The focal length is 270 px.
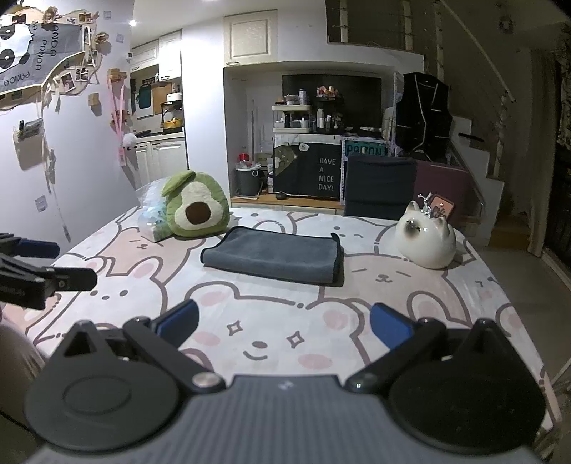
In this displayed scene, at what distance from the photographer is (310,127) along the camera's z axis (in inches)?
86.23

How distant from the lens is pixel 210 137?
2.224m

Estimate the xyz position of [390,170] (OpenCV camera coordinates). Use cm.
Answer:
(54.6, -37.4, 127.1)

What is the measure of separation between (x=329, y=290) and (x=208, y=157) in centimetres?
217.3

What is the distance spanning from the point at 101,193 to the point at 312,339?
47.62 inches

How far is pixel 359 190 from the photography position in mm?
1346

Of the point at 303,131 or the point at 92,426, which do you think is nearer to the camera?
the point at 92,426

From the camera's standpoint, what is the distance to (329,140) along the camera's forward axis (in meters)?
2.111

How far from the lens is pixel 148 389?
48 millimetres

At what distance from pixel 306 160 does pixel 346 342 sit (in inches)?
81.35

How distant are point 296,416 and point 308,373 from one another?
327 mm

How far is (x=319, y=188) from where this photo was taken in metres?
2.336

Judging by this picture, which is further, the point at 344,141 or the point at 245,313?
the point at 344,141

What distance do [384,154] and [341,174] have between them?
1.352 ft

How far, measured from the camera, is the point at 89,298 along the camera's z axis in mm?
454

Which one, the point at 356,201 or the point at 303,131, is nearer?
the point at 356,201

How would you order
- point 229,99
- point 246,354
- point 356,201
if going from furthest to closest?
point 229,99, point 356,201, point 246,354

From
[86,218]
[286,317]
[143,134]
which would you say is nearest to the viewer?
[286,317]

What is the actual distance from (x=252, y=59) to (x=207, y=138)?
0.825 metres

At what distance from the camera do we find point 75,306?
0.425 m

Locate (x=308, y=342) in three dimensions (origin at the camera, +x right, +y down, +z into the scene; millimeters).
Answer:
(36, 154, 388)

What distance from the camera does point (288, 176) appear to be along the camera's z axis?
2.358 meters

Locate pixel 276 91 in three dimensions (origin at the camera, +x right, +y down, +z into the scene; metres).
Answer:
(-0.084, -1.491, 2.324)
